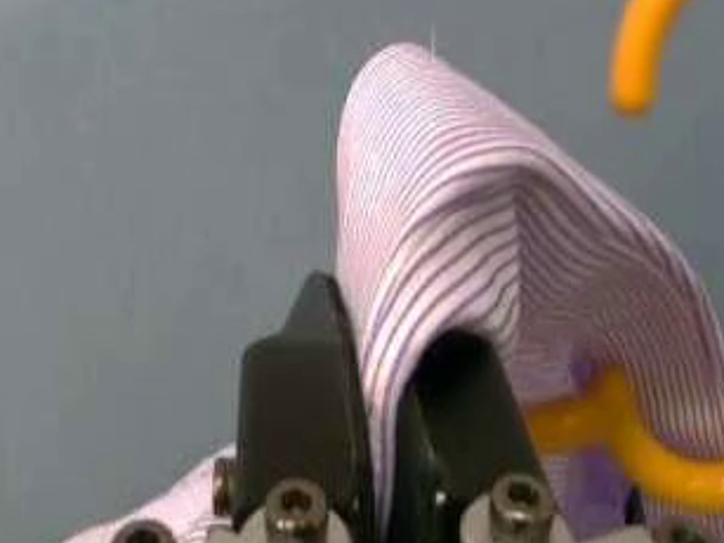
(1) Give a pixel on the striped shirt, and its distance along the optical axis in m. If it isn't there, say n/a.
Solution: (486, 232), 0.129 metres
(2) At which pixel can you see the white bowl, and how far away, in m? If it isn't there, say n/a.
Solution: n/a
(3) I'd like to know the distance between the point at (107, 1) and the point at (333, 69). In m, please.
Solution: roughly 0.147 metres
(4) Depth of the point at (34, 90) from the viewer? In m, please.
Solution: I'd estimate 0.445 metres.
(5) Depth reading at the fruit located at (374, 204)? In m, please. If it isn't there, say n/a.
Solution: n/a
